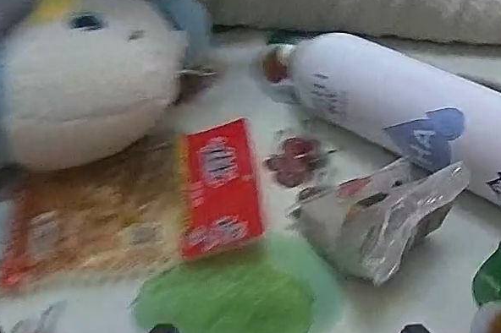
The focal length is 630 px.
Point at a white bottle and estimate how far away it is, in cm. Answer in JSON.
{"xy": [417, 109], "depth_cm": 35.1}
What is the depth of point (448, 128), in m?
0.34
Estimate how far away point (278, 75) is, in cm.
47.2
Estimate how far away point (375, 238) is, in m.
0.29
